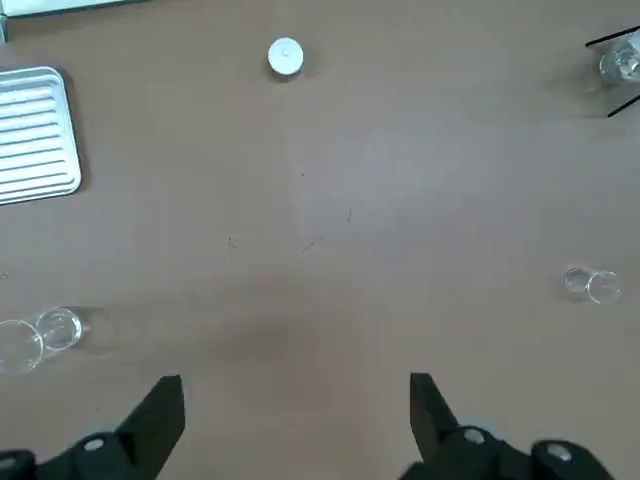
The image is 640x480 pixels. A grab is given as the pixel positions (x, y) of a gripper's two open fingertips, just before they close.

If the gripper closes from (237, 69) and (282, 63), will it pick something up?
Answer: No

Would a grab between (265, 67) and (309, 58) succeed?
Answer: Yes

